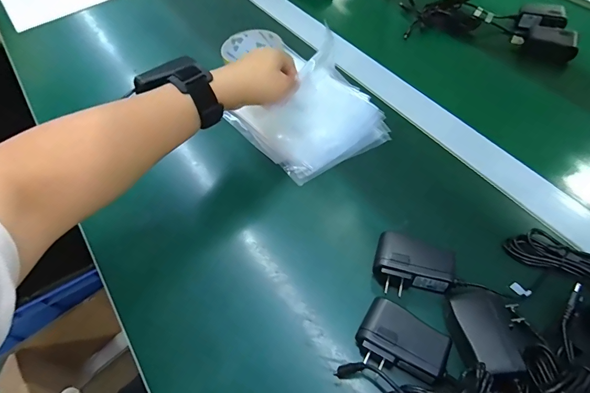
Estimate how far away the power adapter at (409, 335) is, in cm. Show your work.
Edge pixels: (362, 321), (446, 366)
Real size: about 8.1 cm
Size in pixels = sqrt((446 - 362)^2 + (366 - 321)^2) = 95 px
Focal length: about 350 px
Distance = focal length * real size / size in pixels = 350 * 8.1 / 95 = 29.8 cm
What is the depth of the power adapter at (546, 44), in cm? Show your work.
Edge pixels: (524, 40), (578, 51)
Real size: about 8.8 cm
Size in pixels = sqrt((578 - 524)^2 + (51 - 40)^2) = 55 px
Distance = focal length * real size / size in pixels = 350 * 8.8 / 55 = 56.0 cm
